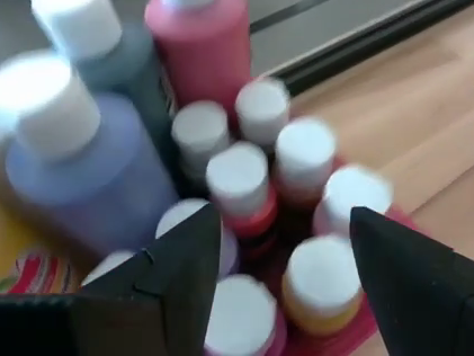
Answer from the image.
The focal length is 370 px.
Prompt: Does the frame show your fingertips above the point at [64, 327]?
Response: Yep.

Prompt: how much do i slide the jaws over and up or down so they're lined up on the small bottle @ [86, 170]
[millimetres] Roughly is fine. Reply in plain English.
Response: Depth aside, aligning with the small bottle @ [86, 170] needs a move of 65 millimeters to the left and 10 millimeters up.

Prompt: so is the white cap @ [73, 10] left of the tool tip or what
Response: yep

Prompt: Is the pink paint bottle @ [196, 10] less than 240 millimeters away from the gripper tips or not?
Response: yep

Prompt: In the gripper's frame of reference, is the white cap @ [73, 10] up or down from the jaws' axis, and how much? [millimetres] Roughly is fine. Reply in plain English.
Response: The TCP, moving up or down in the gripper's frame to center on the white cap @ [73, 10], needs to go 60 millimeters up.

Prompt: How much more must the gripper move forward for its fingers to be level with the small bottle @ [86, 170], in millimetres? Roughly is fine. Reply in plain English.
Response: Only counting the approach direction, the small bottle @ [86, 170] is forward of the fingertip plane by 15 millimeters.

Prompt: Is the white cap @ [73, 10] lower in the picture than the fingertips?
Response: Nope.

